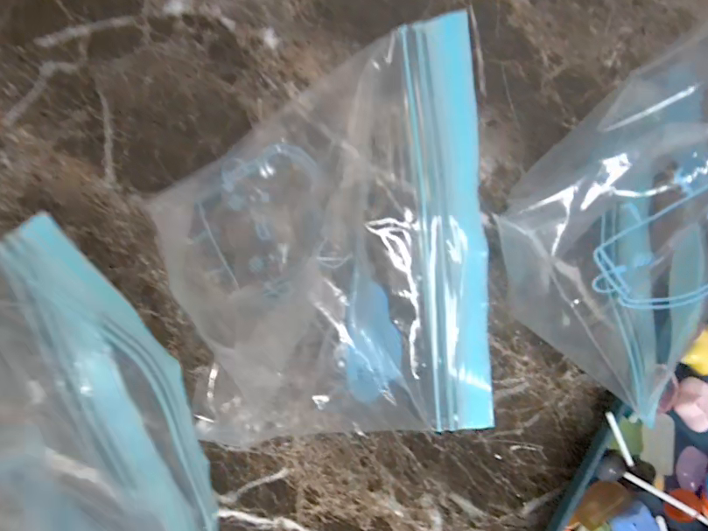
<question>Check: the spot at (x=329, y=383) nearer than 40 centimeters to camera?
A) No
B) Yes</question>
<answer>B</answer>
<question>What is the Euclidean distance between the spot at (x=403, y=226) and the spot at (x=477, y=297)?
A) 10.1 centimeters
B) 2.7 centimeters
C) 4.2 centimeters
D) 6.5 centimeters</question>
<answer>C</answer>
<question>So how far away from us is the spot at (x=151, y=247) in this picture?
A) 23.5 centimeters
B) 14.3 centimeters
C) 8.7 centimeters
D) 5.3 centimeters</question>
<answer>A</answer>
